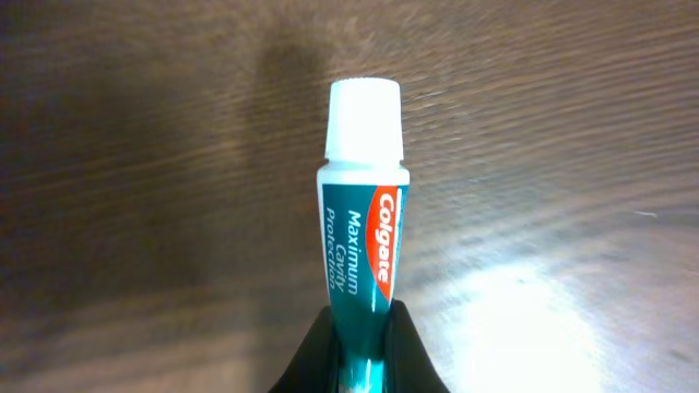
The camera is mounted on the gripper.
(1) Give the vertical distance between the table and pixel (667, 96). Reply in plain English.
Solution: Its height is 0 cm.
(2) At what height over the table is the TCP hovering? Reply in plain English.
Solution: The tips are 2 cm up.
